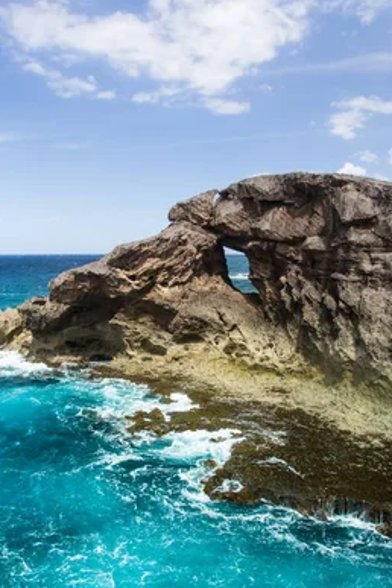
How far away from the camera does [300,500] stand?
21.7 m

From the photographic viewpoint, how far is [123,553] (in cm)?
1911

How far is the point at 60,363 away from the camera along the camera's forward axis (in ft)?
132

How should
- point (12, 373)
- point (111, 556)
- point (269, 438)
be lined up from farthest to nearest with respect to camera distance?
point (12, 373), point (269, 438), point (111, 556)

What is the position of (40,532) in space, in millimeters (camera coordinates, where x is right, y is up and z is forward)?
(-5959, -9076, 20230)

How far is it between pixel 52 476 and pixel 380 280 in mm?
20374

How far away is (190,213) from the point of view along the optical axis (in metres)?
40.3

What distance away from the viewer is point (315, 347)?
3354cm

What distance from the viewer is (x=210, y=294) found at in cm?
3912

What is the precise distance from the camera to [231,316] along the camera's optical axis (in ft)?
124

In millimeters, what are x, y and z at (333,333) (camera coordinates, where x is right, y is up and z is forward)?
(8410, -2385, 32297)

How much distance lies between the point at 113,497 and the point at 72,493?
1915 mm

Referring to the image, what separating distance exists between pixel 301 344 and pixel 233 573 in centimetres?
1881

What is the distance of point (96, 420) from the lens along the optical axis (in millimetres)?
30139

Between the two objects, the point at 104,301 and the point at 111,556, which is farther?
the point at 104,301

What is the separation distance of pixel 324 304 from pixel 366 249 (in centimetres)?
448

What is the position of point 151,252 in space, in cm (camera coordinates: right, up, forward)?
(-324, 297, 3714)

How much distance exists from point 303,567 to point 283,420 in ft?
35.5

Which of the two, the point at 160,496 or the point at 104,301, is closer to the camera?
the point at 160,496

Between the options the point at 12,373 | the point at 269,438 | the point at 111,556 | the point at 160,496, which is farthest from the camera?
the point at 12,373

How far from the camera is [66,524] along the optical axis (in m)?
20.8

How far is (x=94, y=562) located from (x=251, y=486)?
726 centimetres

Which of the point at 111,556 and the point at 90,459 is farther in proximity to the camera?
the point at 90,459
